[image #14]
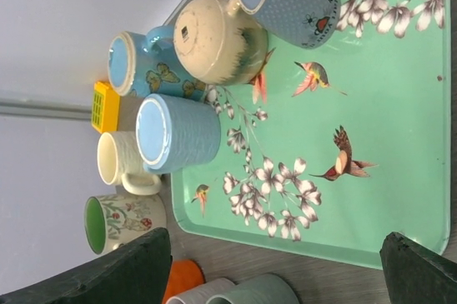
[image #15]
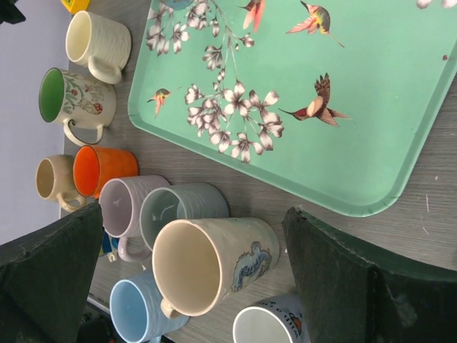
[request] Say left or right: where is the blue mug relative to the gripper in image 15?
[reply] Left.
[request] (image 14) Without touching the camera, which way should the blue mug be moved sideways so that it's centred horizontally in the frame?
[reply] Right.
